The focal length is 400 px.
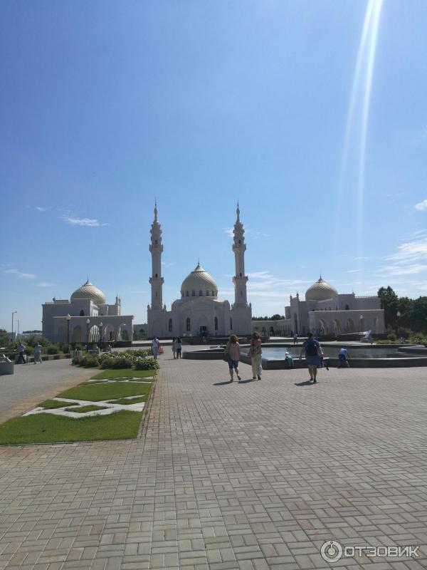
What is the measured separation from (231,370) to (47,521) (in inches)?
399

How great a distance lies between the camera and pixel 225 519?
3900 millimetres

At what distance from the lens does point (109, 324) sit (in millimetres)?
58938

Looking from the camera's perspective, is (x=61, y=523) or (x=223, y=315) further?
(x=223, y=315)

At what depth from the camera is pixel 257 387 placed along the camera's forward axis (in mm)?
12180

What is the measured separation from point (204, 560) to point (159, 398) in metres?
7.64

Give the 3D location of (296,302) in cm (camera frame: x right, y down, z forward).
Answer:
(1388, 292, 6762)

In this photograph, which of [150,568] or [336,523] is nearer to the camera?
[150,568]

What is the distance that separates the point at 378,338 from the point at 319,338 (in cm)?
761

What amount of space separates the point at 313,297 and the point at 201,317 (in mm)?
19828

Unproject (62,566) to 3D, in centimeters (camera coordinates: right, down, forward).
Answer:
(-119, 222, 319)

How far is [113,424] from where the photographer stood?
780 centimetres

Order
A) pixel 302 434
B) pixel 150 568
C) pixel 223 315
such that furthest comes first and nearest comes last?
pixel 223 315, pixel 302 434, pixel 150 568

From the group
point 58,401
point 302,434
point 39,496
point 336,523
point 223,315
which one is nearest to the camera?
point 336,523

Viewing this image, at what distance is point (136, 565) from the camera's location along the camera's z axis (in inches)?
126

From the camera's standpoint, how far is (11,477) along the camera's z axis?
5.23m

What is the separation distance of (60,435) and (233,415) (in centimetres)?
332

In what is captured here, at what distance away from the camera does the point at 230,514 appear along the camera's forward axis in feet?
13.1

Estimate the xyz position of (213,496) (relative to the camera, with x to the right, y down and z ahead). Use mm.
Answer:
(-4, 2317, 4438)

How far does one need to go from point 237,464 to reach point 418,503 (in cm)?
220

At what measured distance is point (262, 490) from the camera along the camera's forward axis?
455 centimetres

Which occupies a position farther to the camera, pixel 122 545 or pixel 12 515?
pixel 12 515

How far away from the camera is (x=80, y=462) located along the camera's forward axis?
574 centimetres
